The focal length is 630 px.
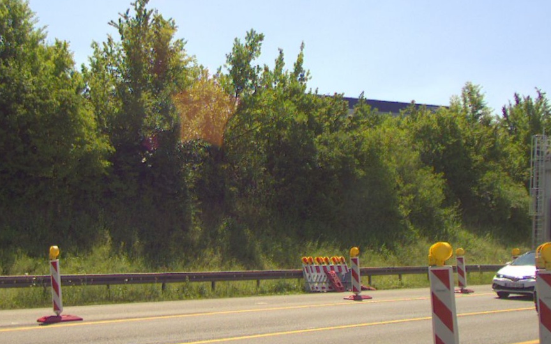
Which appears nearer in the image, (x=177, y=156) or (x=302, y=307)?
(x=302, y=307)

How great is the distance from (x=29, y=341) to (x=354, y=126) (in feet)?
98.9

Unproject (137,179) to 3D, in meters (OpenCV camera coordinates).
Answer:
(-5.91, 0.24, 27.00)

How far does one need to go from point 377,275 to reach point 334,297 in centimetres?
911

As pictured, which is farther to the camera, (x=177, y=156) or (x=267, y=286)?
(x=177, y=156)

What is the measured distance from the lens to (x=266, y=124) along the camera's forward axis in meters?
32.9

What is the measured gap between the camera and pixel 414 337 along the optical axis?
10.8 metres

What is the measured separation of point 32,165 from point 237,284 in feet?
29.3

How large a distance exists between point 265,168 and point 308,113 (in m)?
6.13

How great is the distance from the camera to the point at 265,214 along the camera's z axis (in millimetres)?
30969

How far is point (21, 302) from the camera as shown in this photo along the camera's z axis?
15.4 metres

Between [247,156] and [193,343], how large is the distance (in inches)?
867

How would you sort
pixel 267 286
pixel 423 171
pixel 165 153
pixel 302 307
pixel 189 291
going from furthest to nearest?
pixel 423 171, pixel 165 153, pixel 267 286, pixel 189 291, pixel 302 307

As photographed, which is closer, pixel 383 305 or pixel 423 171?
pixel 383 305

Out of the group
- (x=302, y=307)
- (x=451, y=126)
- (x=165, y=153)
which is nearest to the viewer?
(x=302, y=307)

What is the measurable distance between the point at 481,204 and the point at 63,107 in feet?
96.4

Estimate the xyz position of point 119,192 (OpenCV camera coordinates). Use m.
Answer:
(-6.43, 0.75, 25.71)

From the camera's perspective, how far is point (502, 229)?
4365 cm

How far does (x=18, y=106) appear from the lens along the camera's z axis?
70.9 feet

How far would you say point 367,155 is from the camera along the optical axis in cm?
3686

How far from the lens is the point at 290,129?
3273 centimetres

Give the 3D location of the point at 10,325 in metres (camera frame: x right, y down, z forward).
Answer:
(-5.03, 2.80, 11.30)

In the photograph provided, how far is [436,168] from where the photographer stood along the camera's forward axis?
4409 cm
